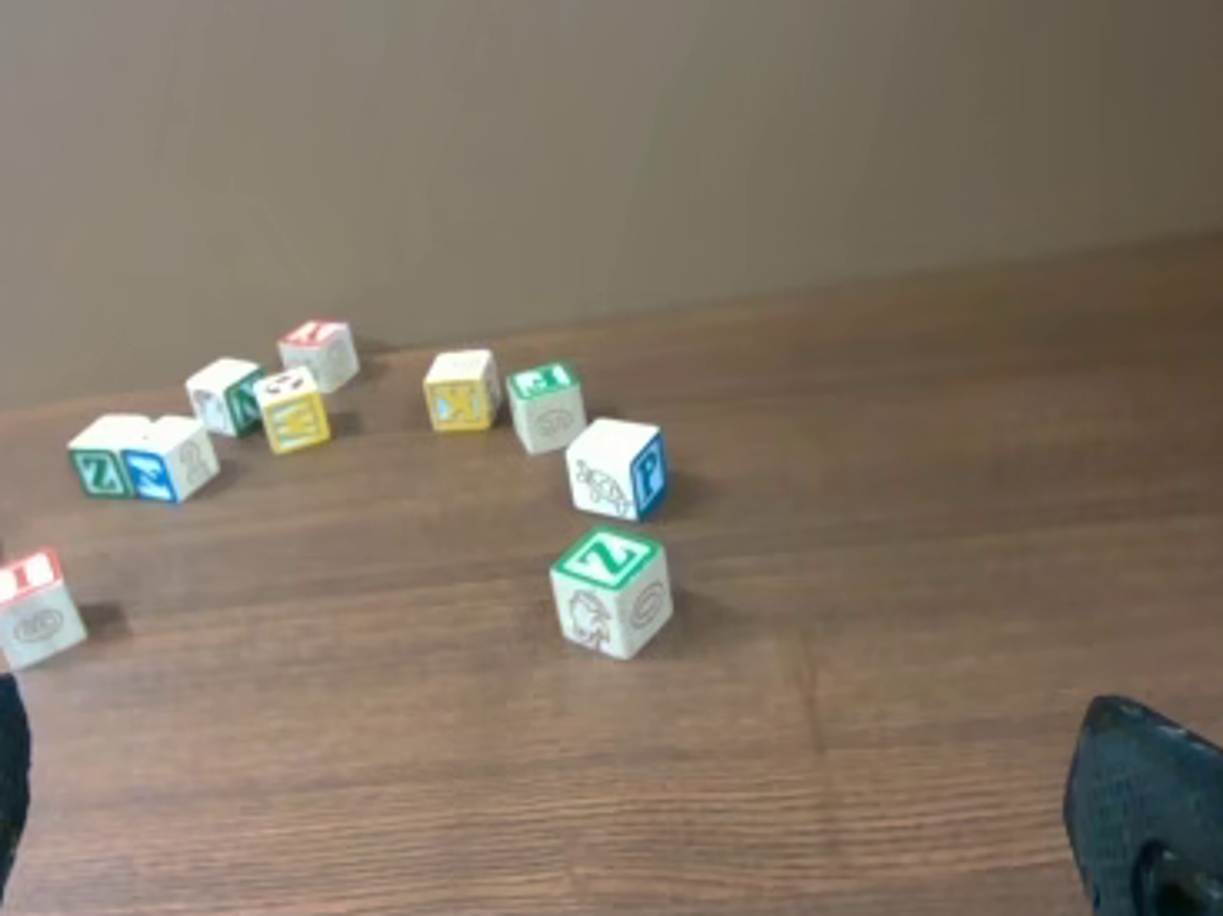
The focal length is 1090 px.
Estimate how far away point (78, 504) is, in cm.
53.8
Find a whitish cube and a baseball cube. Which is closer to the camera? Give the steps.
Whitish cube: at (614, 454), depth ~ 44.2 cm
Baseball cube: at (614, 571), depth ~ 37.0 cm
Compare the depths: 37.0 < 44.2
Answer: baseball cube
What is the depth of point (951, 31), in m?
0.565
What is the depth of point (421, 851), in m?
0.315
